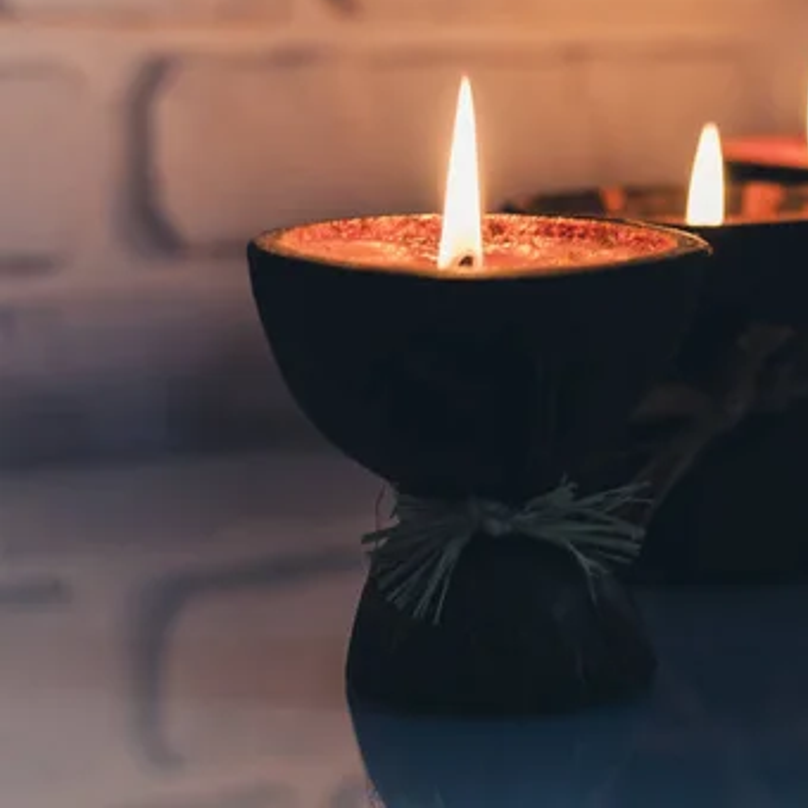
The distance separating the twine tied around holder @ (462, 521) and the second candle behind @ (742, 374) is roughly 12.5 centimeters.
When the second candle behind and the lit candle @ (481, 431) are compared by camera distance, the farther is the second candle behind.
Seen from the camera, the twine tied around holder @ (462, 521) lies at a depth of 78.3 centimeters.
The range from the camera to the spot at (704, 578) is 89.1 centimeters.
